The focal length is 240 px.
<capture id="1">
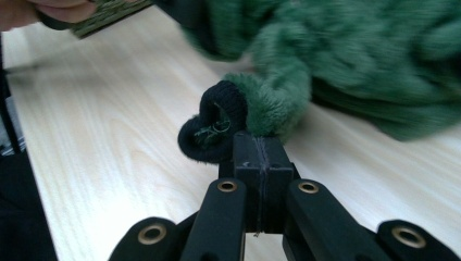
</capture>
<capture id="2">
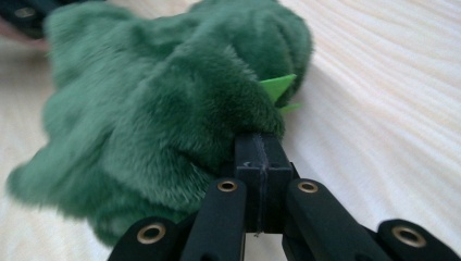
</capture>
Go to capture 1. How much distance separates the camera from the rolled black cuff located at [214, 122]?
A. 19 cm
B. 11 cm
B

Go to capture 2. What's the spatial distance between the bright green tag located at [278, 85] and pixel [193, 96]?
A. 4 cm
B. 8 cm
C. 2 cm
A

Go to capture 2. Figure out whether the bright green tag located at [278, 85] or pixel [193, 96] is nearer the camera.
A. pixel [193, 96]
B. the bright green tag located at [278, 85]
A

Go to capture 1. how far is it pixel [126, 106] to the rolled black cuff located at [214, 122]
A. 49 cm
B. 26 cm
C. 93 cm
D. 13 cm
D

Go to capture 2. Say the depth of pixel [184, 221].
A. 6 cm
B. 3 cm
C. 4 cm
A

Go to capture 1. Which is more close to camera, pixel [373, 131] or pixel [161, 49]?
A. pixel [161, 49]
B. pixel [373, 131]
B

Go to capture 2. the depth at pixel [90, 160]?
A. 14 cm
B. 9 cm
B

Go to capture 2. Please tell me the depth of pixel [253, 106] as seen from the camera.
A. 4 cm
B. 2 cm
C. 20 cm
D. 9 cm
D

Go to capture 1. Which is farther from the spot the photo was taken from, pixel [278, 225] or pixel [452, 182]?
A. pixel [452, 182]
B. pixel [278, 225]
A

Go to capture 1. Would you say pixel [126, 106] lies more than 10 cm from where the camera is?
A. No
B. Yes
B

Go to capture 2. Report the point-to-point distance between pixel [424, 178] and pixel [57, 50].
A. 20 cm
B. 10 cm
A

